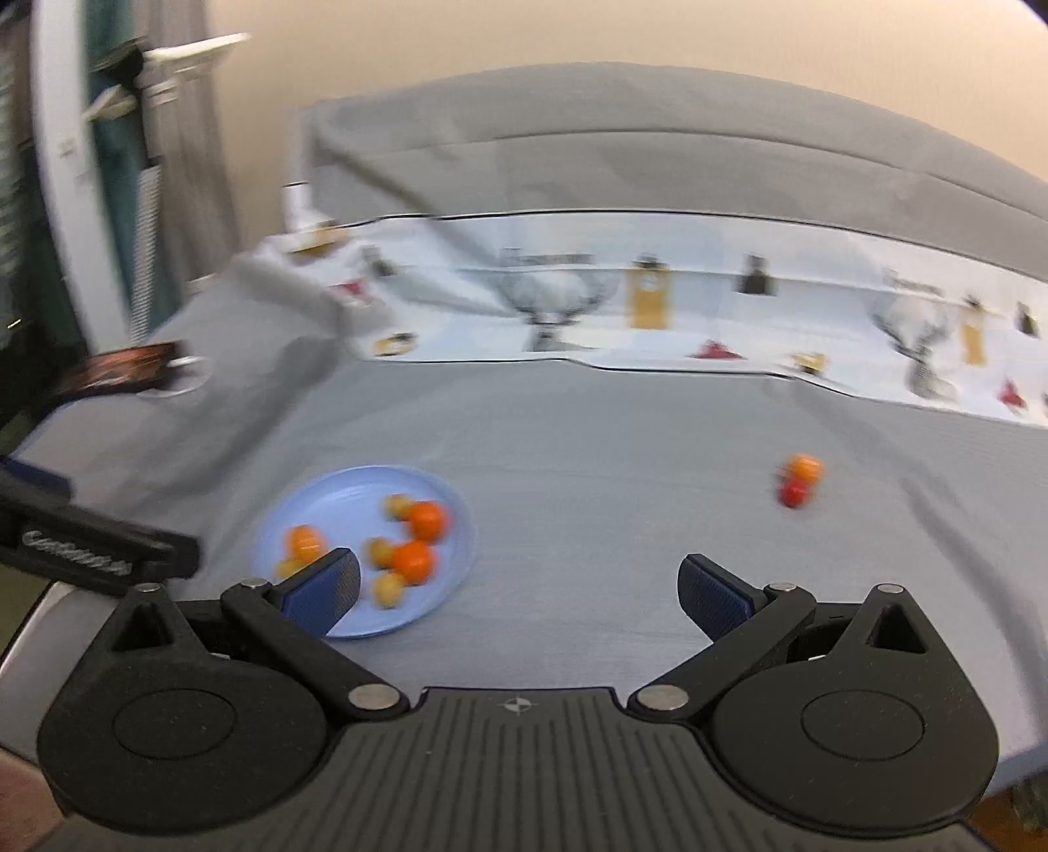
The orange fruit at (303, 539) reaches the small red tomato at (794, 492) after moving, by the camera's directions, 17.9in to the right, 1.3in up and 1.5in forward.
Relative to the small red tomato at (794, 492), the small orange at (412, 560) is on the left in the image.
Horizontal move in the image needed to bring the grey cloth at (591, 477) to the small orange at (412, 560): left.
